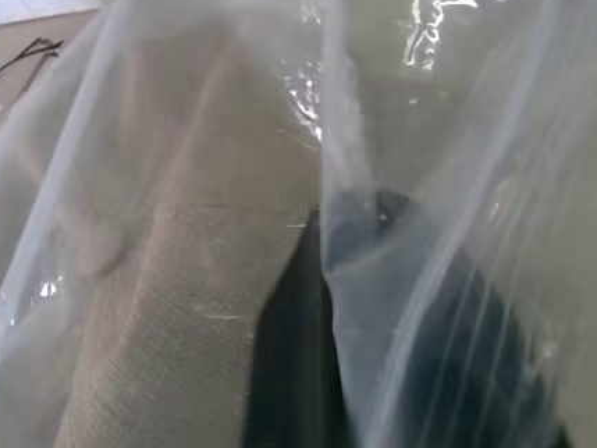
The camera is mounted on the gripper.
The distance between the lens and pixel (489, 390) is 85 mm.
As far as I can tell, pixel (482, 365) is 88 mm from the camera.
The z-distance from the camera to pixel (311, 301) is 79 mm.
